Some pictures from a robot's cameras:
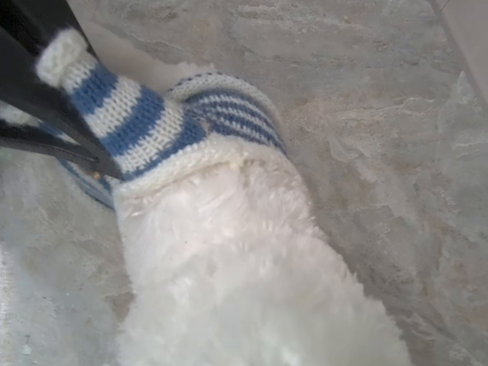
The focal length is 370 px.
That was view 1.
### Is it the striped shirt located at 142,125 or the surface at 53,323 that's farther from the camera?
the surface at 53,323

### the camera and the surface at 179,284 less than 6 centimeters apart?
nope

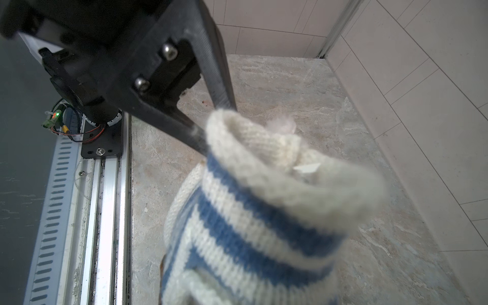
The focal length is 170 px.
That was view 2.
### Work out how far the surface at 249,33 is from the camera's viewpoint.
approx. 61.5 centimeters

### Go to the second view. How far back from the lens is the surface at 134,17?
approx. 8.4 centimeters

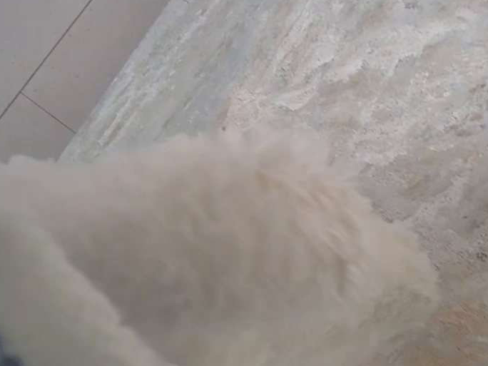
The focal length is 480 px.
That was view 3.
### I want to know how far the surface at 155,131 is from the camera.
approx. 55.0 centimeters

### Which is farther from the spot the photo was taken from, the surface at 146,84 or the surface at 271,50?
the surface at 146,84

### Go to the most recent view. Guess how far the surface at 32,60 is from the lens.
approx. 69.1 centimeters

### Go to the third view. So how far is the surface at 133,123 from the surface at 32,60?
approx. 18.0 centimeters

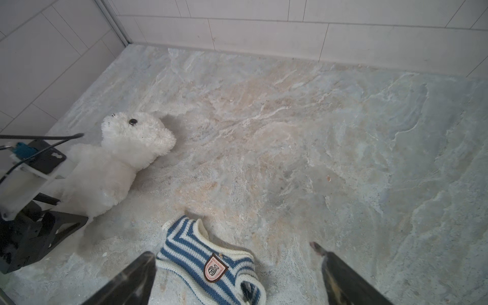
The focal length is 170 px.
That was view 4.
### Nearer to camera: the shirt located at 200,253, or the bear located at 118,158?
the shirt

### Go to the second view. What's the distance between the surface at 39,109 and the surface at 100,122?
approx. 13.8 centimeters

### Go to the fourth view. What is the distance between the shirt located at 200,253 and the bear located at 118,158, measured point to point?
approx. 24.8 centimeters

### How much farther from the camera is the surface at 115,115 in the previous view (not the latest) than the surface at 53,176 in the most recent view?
38.0 centimeters

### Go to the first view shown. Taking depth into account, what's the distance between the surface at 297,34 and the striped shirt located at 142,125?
approx. 50.5 centimeters

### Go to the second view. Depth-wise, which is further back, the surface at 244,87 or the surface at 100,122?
the surface at 244,87

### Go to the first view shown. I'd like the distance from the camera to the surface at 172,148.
approx. 12.8 centimeters

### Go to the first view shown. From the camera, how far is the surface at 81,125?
approx. 13.1 centimeters

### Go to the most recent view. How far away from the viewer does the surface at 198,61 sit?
approx. 54.0 centimeters

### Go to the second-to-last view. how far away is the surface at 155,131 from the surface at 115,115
approx. 8.5 centimeters

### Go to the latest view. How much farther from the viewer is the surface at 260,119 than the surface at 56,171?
approx. 16.3 centimeters

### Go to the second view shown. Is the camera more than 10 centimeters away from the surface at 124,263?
yep

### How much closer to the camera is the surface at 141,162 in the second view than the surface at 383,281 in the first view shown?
7.2 centimeters

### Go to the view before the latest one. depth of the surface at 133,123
approx. 58.2 centimeters

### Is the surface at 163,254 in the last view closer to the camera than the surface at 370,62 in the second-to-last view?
yep

